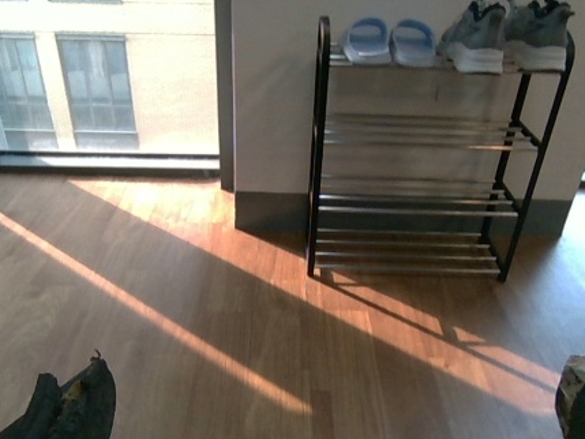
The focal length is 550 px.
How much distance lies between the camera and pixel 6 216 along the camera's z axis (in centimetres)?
150.3

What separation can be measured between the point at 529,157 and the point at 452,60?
422 millimetres

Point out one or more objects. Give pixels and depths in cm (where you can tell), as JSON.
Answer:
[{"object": "pale blue slides", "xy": [415, 49], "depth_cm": 118.1}, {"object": "shoe rack", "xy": [419, 162]}, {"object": "grey sneakers", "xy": [509, 33], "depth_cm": 110.2}]

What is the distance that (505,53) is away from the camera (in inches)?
43.64

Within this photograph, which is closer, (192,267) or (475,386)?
(475,386)

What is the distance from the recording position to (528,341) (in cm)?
109.4

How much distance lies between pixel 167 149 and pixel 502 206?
1.09 metres

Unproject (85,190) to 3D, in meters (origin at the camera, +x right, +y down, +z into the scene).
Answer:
(-0.632, -0.088, 1.655)

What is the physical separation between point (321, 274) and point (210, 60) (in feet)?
2.73

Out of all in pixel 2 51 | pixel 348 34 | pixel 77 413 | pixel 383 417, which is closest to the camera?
pixel 77 413

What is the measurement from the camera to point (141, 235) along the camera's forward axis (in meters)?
1.42

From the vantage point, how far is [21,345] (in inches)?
40.87

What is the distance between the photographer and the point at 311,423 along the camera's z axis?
0.90 meters

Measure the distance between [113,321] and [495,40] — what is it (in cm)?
94.2

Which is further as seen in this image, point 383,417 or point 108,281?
point 108,281

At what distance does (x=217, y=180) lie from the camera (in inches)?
68.63

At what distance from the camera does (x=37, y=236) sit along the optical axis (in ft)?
4.60

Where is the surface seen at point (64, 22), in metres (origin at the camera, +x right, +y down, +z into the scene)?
(-0.695, -0.599, 1.688)
